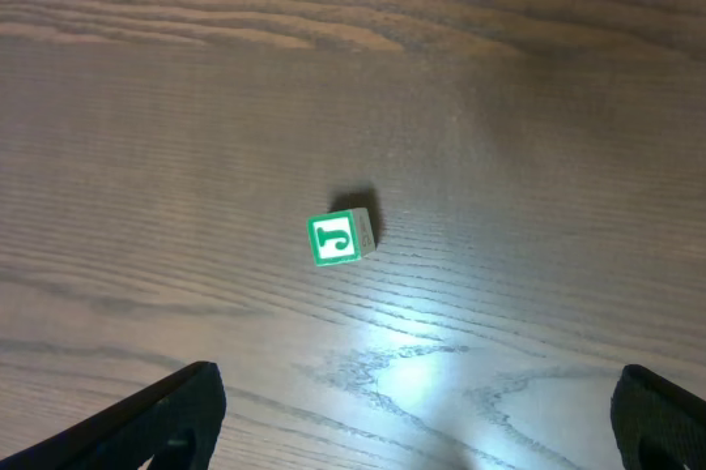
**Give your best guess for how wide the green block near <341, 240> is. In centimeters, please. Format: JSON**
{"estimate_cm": 3.8}

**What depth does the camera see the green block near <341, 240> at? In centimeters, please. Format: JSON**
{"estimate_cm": 24.7}

